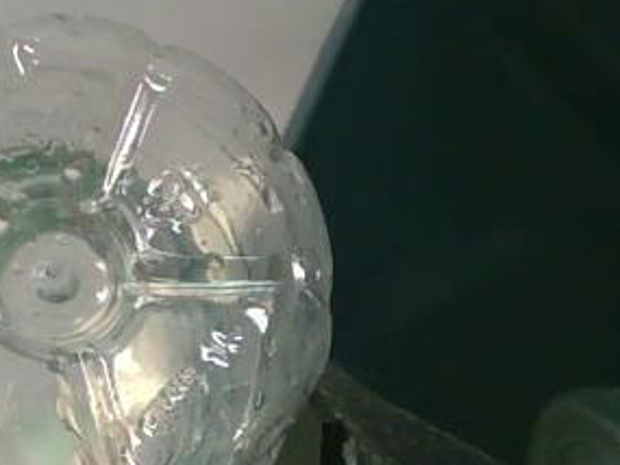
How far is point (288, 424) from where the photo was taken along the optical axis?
0.115 m

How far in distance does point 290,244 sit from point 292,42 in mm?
480

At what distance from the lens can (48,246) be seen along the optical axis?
0.343 feet

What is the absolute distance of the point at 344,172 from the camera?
1.189 feet

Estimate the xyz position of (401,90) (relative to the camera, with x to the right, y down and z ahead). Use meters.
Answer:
(0.033, -0.056, 0.385)

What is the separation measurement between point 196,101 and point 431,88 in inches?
11.41

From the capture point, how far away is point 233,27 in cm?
58.4

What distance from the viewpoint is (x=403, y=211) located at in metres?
0.379

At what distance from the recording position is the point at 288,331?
114 mm

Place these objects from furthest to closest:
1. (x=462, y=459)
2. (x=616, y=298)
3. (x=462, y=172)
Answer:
(x=616, y=298)
(x=462, y=172)
(x=462, y=459)

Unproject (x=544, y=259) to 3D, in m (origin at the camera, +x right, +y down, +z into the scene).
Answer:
(0.095, 0.011, 0.427)

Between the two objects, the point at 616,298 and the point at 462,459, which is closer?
the point at 462,459

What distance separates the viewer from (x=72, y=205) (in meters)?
0.106

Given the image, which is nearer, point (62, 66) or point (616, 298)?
point (62, 66)

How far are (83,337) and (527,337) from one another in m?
0.330

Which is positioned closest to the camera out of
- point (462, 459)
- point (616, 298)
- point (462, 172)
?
point (462, 459)

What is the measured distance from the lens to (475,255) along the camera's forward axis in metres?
0.401

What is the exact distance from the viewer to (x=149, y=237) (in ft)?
0.355

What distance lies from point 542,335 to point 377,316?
0.294 ft

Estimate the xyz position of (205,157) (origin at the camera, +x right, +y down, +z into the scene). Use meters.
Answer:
(-0.013, -0.009, 0.113)

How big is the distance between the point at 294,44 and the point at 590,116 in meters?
0.202

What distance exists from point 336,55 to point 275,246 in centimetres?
26.5
